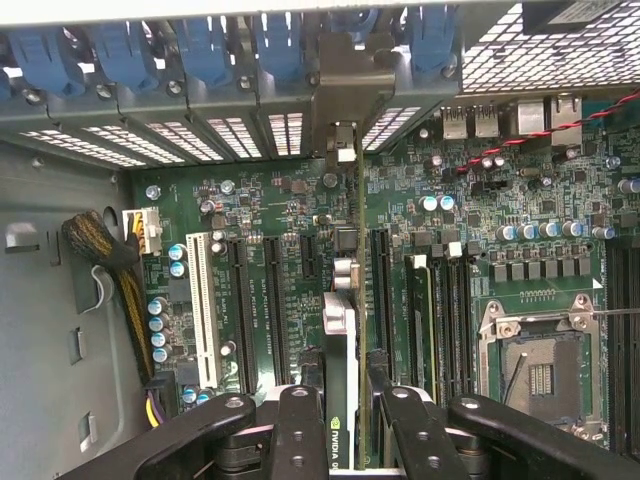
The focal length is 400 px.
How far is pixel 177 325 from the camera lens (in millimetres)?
226

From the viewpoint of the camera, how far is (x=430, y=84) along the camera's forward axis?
11.9 centimetres

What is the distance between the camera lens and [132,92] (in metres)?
0.11

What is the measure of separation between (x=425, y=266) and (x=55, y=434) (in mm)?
181

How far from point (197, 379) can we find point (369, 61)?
19.3 centimetres

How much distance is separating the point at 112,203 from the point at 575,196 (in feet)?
0.87

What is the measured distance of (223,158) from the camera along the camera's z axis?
0.684 ft

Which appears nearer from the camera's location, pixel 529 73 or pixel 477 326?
pixel 529 73

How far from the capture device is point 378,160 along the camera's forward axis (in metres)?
0.23

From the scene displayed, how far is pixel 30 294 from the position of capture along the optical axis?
14.2 cm

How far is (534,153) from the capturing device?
232 millimetres

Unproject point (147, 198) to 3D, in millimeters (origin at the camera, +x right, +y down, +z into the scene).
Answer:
(-97, -26, 223)

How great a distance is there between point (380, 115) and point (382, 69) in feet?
0.09

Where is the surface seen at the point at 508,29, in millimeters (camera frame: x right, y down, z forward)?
(61, -69, 125)

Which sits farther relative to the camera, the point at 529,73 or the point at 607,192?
the point at 607,192

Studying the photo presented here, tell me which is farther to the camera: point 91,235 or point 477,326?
point 477,326

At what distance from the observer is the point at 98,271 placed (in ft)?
0.58
